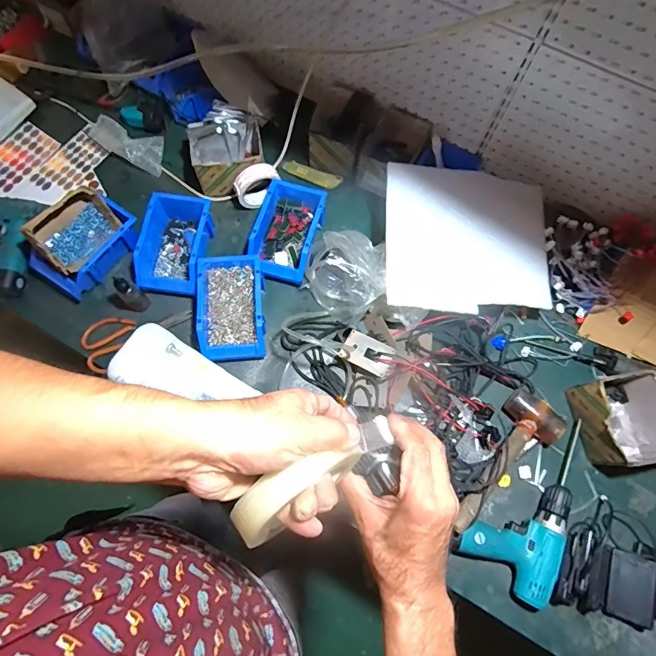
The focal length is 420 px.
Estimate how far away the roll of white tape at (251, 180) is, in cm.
84.9
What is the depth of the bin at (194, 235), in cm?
81.5
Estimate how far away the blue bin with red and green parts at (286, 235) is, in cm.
82.2
